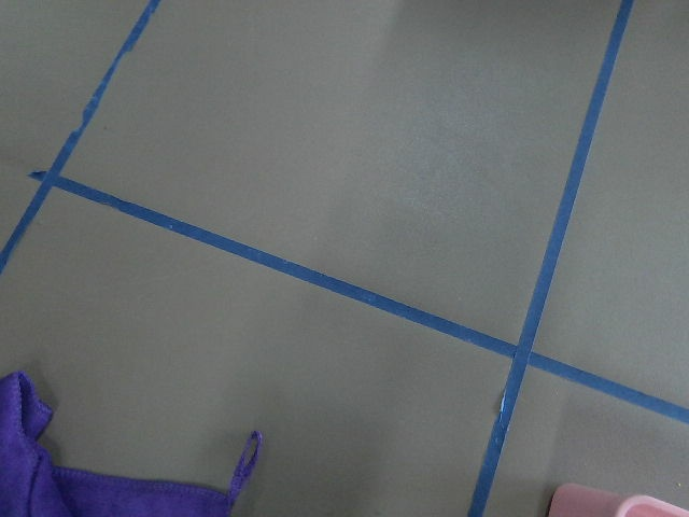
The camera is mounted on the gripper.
Q: Please estimate how far point 561,186 lies from point 234,198. Answer in inches.
A: 10.4 in.
Q: distance camera point 234,198
Answer in inches.
A: 15.9 in.
Q: Compared with point 202,128, is point 410,383 closer to the camera?
A: Yes.
Q: Give the depth of point 44,159 relative to the camera. Answer in inches.
A: 16.3 in.
Q: What is the distance between the camera and point 561,186? Answer in inches.
A: 15.8 in.
Q: How much distance separates the camera from point 463,304? Answer in inches.
A: 14.9 in.
